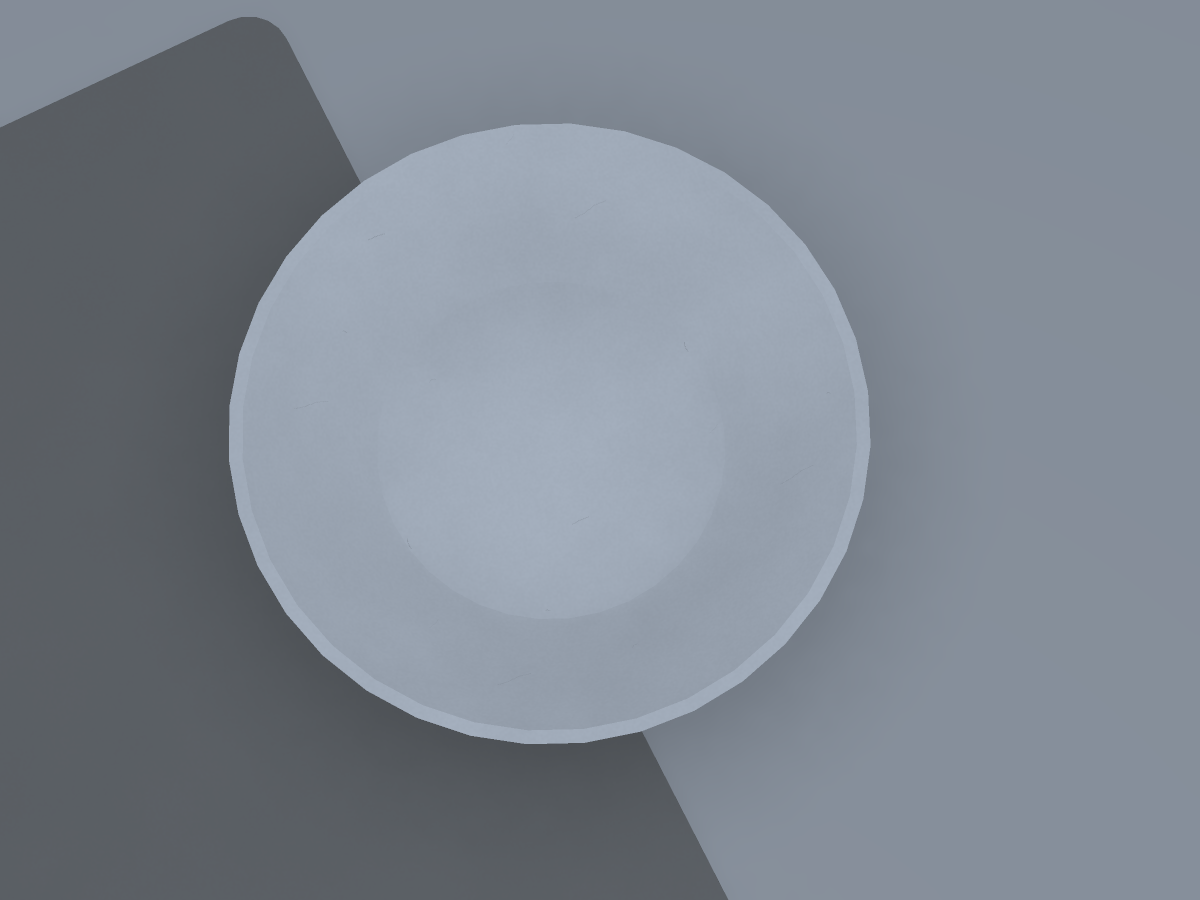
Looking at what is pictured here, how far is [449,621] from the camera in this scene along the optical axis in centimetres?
69.2

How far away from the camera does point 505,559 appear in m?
0.70

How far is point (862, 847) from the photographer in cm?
68.7

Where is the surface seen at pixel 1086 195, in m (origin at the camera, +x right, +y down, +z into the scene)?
(0.112, -0.059, 0.725)

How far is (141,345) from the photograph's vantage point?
716 mm

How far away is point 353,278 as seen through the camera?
70.3 cm

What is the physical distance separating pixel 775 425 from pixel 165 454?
138 mm

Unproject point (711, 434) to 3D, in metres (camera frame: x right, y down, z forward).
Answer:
(0.025, -0.003, 0.706)

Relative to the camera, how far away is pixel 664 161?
2.305ft

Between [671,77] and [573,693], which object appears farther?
[671,77]

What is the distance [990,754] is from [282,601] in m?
0.16

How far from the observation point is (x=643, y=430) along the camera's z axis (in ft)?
2.32

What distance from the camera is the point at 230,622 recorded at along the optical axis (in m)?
0.70

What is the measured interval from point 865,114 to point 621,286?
0.07m

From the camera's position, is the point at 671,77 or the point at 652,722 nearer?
the point at 652,722

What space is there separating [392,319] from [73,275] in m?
0.08
